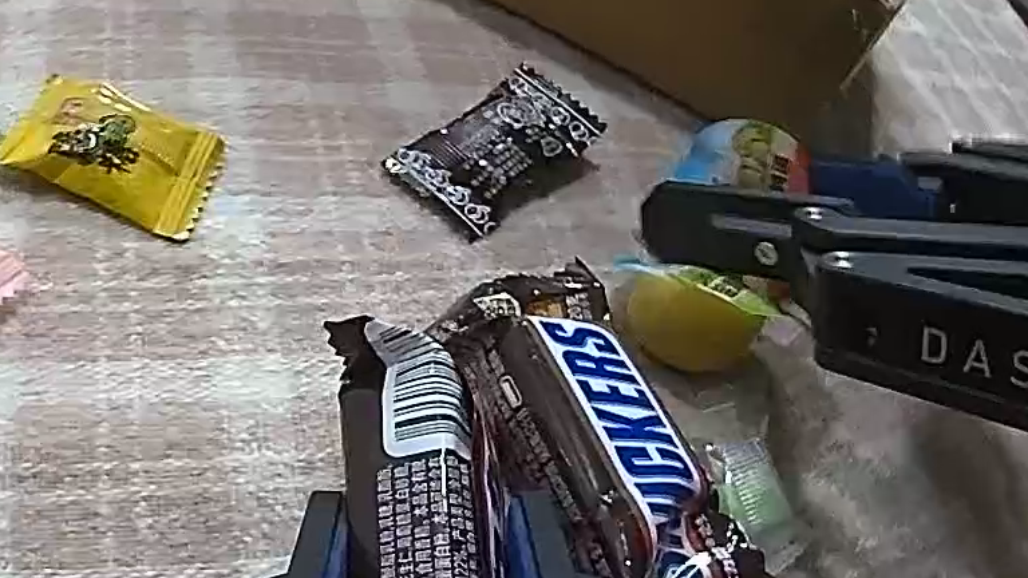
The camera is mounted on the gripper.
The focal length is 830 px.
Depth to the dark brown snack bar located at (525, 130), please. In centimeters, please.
19.0 cm.

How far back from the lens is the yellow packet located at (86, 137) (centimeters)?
15.5 cm.

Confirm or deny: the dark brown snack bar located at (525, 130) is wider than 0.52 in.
Yes.

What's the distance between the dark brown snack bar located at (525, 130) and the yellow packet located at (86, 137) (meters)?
0.099 m.

